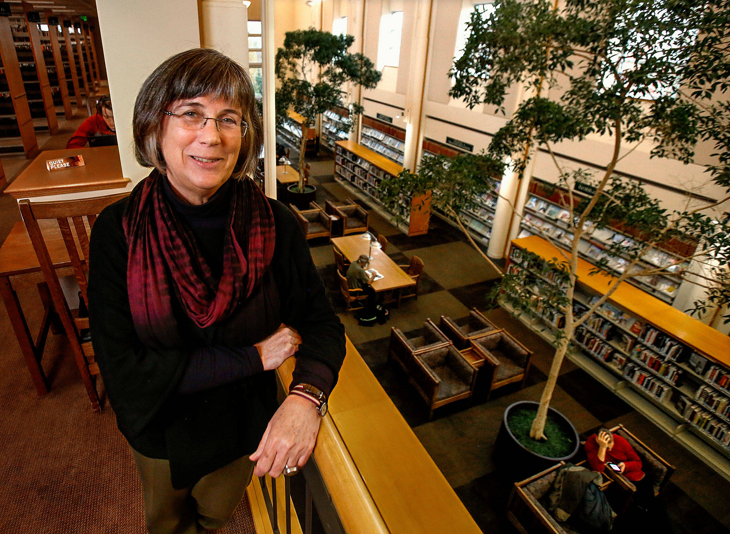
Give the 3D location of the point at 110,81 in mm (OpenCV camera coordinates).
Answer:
(-1708, -1248, 2879)

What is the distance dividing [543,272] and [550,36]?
200 cm

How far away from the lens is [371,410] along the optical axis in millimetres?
1189

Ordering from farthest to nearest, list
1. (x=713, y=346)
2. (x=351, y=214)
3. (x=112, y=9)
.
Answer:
(x=351, y=214), (x=713, y=346), (x=112, y=9)

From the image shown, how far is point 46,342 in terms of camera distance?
3.79 metres

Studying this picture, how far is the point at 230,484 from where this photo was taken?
158 cm

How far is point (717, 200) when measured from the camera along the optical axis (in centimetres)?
537

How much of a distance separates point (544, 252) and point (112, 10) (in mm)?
6336

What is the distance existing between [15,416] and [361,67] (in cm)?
1065

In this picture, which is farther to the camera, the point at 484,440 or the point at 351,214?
the point at 351,214

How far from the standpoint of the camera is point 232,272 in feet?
4.05

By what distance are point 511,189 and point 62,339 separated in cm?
770

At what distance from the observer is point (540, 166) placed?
26.5 feet

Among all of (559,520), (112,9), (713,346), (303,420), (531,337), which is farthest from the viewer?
(531,337)

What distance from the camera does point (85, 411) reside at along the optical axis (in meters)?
2.98

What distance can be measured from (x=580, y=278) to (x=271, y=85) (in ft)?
16.2

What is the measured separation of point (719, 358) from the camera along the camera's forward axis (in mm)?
4906

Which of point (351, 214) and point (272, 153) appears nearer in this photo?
point (272, 153)

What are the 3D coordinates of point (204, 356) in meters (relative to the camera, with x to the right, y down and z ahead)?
(-0.46, 0.26, 1.23)

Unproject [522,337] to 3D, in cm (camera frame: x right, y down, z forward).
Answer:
(260, 116, 708)

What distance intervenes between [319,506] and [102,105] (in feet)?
19.1

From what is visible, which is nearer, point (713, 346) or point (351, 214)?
point (713, 346)

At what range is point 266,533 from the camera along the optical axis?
185 cm
